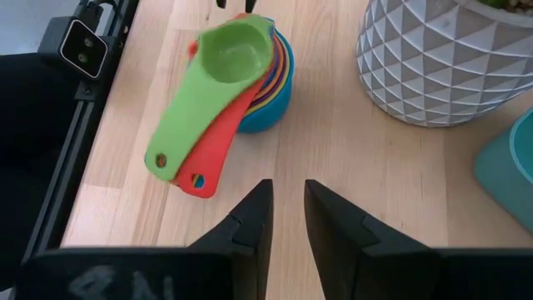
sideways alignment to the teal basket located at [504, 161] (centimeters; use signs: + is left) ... -14.4
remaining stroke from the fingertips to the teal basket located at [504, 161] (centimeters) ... 6.5
